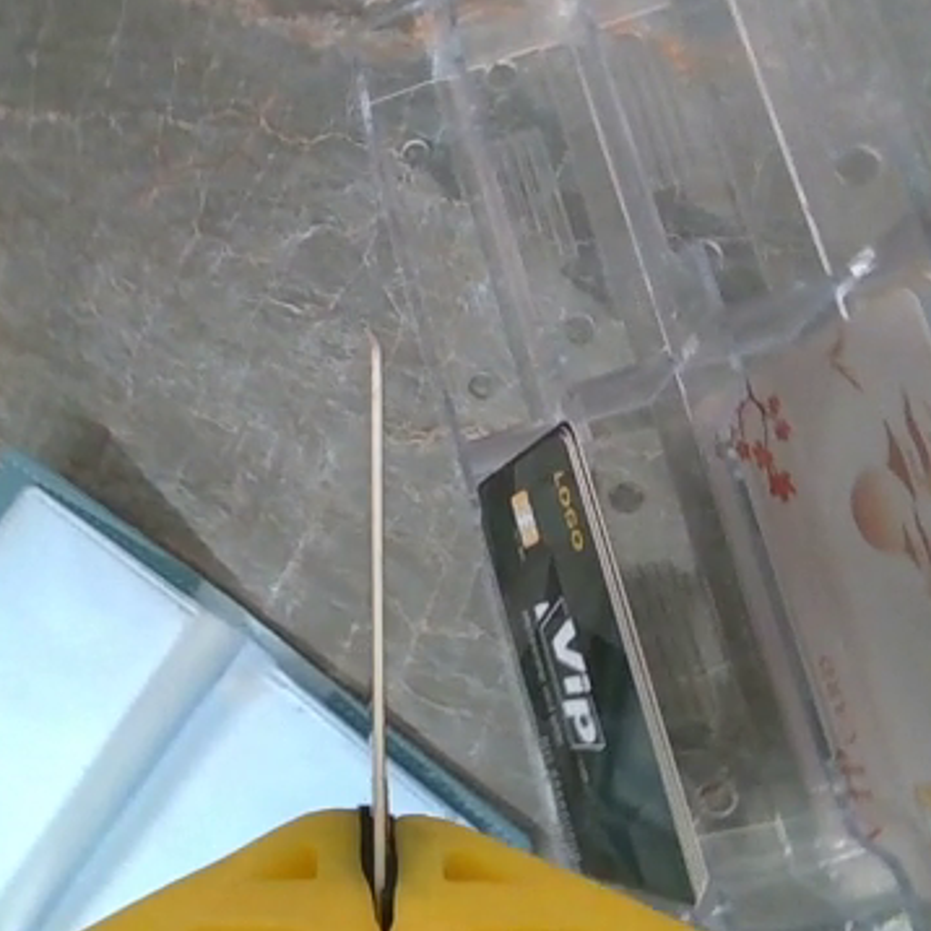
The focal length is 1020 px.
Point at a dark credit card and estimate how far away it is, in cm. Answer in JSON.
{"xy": [534, 500], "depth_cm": 20.2}
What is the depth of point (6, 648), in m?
0.245
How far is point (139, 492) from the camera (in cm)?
25.7
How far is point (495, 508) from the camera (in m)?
0.222
